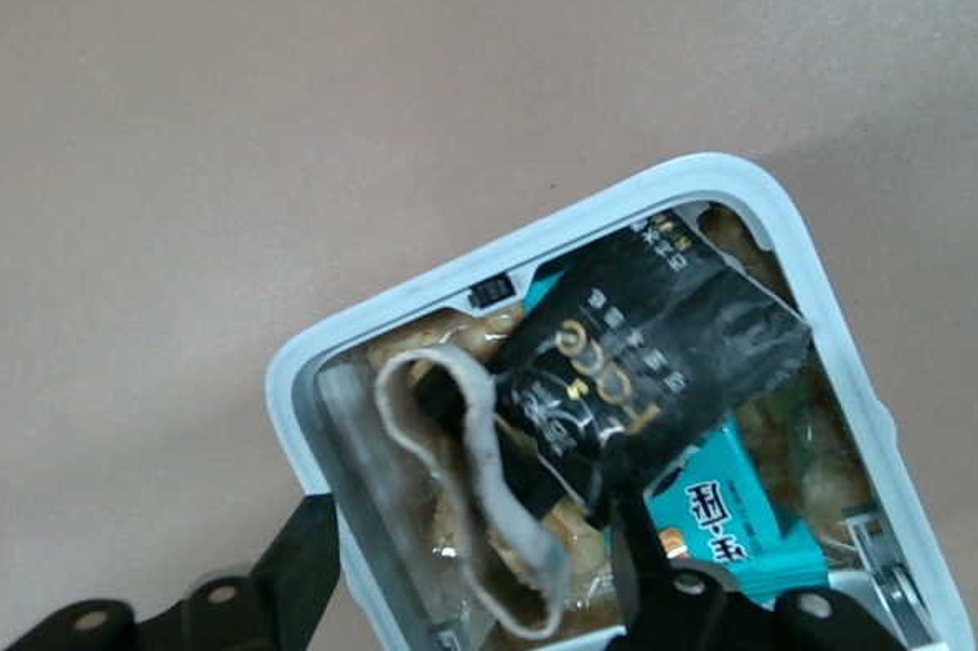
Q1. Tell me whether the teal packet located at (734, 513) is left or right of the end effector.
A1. Right.

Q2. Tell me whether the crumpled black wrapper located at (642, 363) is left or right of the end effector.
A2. Right.

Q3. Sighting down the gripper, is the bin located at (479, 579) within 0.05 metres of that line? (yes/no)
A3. Yes.

